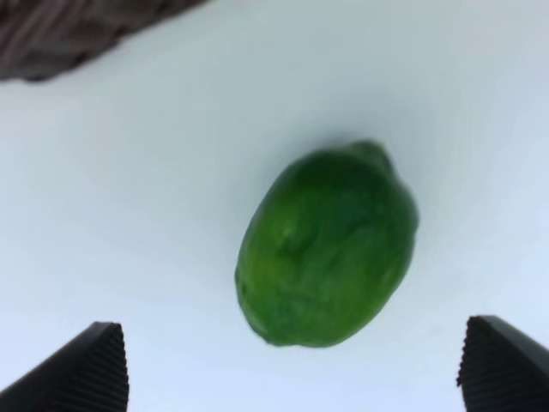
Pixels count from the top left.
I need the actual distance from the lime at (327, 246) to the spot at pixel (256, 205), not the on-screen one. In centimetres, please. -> approximately 6.5 cm
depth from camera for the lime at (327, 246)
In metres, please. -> approximately 0.182 m
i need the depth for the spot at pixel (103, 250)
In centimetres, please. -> approximately 25.2 cm
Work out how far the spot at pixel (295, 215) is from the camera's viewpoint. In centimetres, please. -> approximately 18.4 cm
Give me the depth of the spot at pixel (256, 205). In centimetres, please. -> approximately 24.0 cm
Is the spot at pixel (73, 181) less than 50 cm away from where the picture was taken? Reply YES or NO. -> YES
